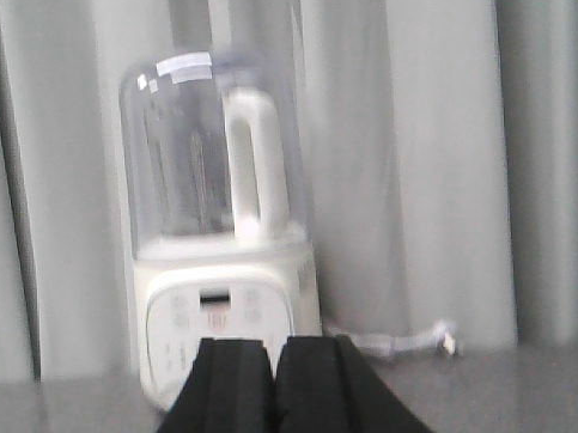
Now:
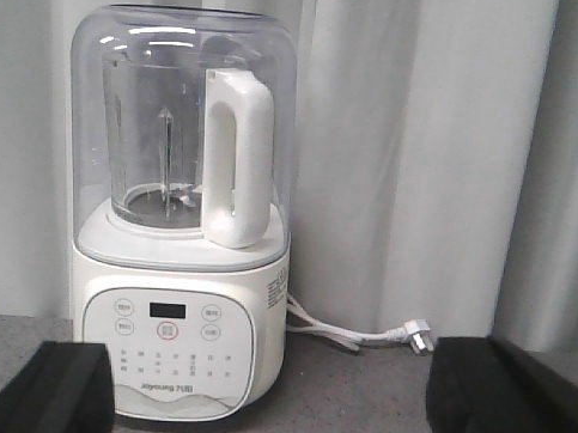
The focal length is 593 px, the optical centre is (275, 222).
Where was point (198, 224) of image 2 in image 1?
[231, 232]
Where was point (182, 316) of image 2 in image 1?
[228, 303]
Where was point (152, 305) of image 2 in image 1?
[202, 296]
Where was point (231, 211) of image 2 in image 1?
[257, 212]
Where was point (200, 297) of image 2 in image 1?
[241, 280]
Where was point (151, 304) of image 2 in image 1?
[201, 295]
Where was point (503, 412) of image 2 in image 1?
on the gripper
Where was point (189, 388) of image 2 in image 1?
hidden
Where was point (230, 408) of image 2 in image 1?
hidden
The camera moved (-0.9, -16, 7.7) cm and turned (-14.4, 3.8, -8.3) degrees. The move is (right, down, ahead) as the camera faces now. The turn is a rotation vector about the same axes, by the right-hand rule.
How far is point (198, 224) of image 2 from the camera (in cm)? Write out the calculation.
Same point in image 1: (231, 232)
Lens distortion: small
Without the rotation = (231, 232) rotated by (14.4, -3.8, 8.3) degrees = (199, 71)
Parallax in y = 71 - 224 = -153 px
Pixels from centre = 71 - 222 = -151 px
Depth = (focal length × move down - pixels from centre × move ahead) / parallax = (593 × (-16) - (-151) × 7.7) / (-153) = (-9488 - (-1162.7)) / (-153) = -8325.3 / (-153) = 54.4 cm
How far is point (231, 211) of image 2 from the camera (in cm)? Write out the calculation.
Same point in image 1: (257, 212)
Lens distortion: small
Without the rotation = (257, 212) rotated by (14.4, -3.8, 8.3) degrees = (229, 54)
Parallax in y = 54 - 211 = -157 px
Pixels from centre = 54 - 222 = -168 px
Depth = (focal length × move down - pixels from centre × move ahead) / parallax = (593 × (-16) - (-168) × 7.7) / (-157) = (-9488 - (-1293.6)) / (-157) = -8194.4 / (-157) = 52.2 cm
